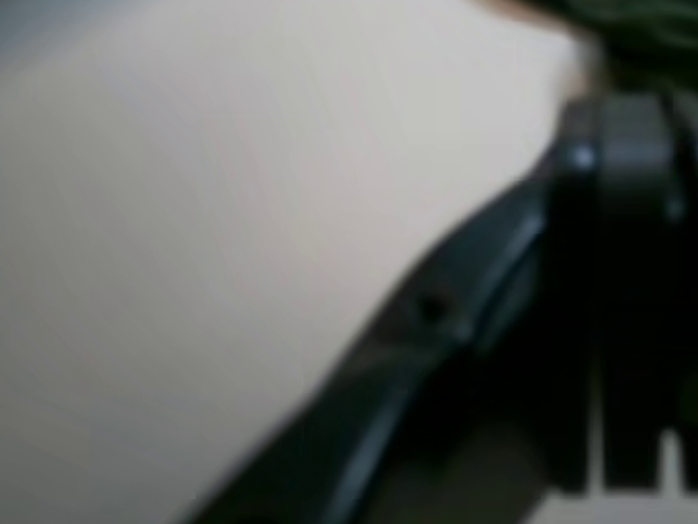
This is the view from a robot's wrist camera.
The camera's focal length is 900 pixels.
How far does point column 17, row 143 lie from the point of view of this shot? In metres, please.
About 0.474 metres from the camera.
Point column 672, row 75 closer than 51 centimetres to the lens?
Yes
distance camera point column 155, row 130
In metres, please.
0.453 metres.
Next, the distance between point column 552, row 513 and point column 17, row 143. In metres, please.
I'd say 0.319 metres.
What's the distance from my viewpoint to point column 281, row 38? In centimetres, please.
It's roughly 47.5 centimetres from the lens.
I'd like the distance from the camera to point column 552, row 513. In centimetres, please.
Roughly 26.2 centimetres.
